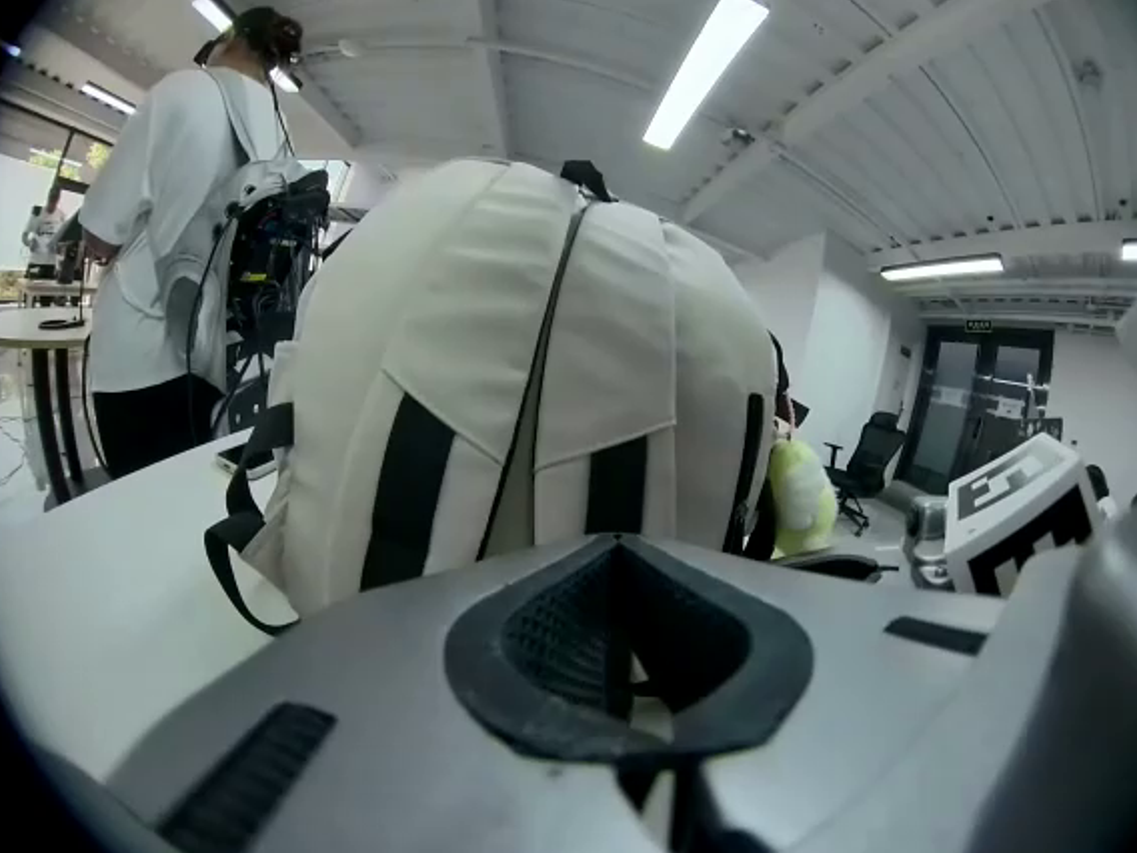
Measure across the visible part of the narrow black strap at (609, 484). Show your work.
Physical size ~ 2.5 cm
Edge pixels: (590, 483), (646, 487)
Size in the image = sqrt((646 - 590)**2 + (487 - 483)**2) = 56 px
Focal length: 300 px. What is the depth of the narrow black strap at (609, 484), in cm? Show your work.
Distance = focal length * physical size / size in the image = 300 * 2.5 / 56 = 13.4 cm
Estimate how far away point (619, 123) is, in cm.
200.9
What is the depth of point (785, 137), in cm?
151.7
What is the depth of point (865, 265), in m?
2.885
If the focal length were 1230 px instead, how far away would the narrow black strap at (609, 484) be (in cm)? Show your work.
Distance = focal length * physical size / size in the image = 1230 * 2.5 / 56 = 54.9 cm
